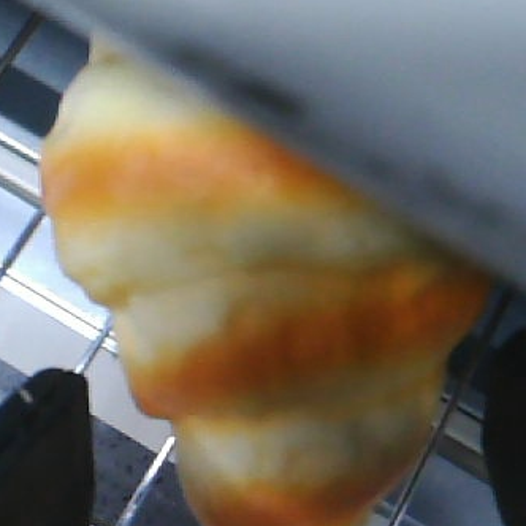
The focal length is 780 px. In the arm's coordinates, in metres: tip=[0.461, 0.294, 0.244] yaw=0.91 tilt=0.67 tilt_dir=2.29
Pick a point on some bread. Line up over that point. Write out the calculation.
Bread: pixel (290, 323)
Spot straight below the gripper: (286, 421)
Gap right in the picture ≈ 0.000 m
Gap up in the picture ≈ 0.013 m
Picture right, in the arm's axes = (cos(yaw), sin(yaw)) = (cos(0.91), sin(0.91)) = (0.614, 0.790)
Picture up, in the arm's axes = (-sin(yaw), cos(yaw)) = (-0.790, 0.614)
Move = gap right × picture right + gap up × picture up = 0.000 × (0.614, 0.790) + 0.013 × (-0.790, 0.614) = (-0.010, 0.008) m
Goal = tip + move = (0.461, 0.294) + (-0.010, 0.008) = (0.451, 0.302) m
Distance to move = √((-0.010)² + 0.008²) = 0.013 m
Already lined up (within 0.02 m)? 0.013 < 0.02, so yes
